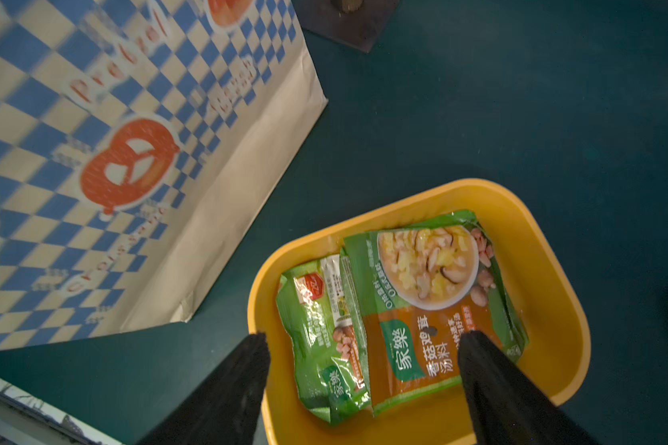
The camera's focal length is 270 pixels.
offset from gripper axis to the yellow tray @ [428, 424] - 0.052m to the right, 0.139m down
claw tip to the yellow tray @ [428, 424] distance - 0.156m
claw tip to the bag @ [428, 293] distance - 0.157m
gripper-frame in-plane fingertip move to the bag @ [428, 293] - 0.061m to the right, 0.085m down
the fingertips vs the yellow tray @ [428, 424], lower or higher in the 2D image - higher
